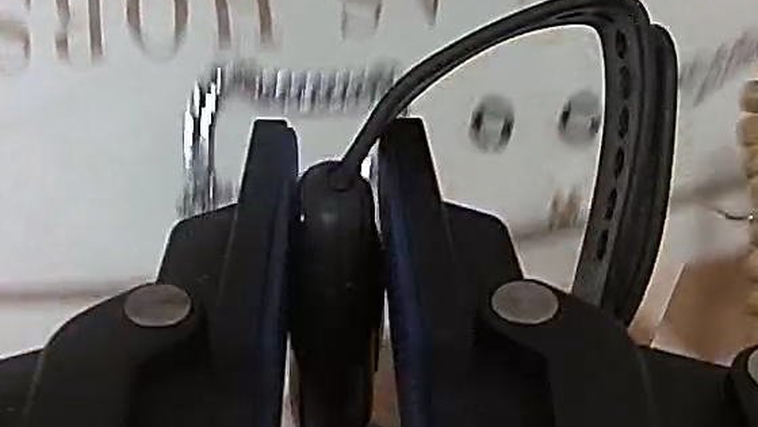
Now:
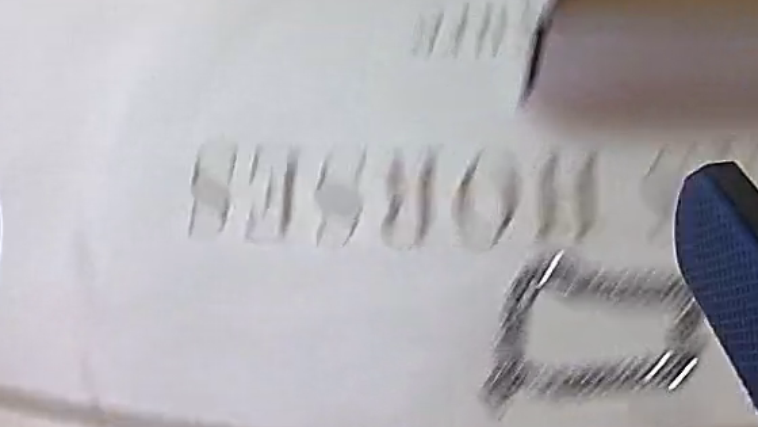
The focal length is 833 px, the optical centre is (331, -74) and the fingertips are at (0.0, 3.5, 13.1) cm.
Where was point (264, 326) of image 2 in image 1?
out of view
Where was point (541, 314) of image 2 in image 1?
[224, 125]
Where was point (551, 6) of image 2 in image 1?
out of view
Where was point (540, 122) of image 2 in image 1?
out of view
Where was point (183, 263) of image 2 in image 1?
out of view
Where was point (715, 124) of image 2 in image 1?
out of view
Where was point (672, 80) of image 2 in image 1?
out of view
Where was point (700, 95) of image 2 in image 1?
out of view
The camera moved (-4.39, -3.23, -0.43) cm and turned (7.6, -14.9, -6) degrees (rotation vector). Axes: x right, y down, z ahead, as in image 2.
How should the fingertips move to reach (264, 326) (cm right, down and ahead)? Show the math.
Same point in image 1: out of view, so can't triangulate
Estimated depth: about 25.4 cm
Right of the camera: about -2.2 cm
Down from the camera: about 13.3 cm
From the fingertips = (right, down, depth) - fingertips = (-2.2, 13.3, 25.4) - (0.0, 3.5, 13.1) = (-2.2, 9.8, 12.3) cm
Between the fingers? no
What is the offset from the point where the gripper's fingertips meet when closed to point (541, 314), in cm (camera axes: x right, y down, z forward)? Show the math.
Same point in image 1: (224, 125)
Lens distortion: too large to triangulate
Estimated depth: about 24.4 cm
Right of the camera: about 6.8 cm
Down from the camera: about 12.6 cm
From the fingertips = (right, down, depth) - fingertips = (6.8, 12.6, 24.4) - (0.0, 3.5, 13.1) = (6.8, 9.1, 11.3) cm
Between the fingers? no
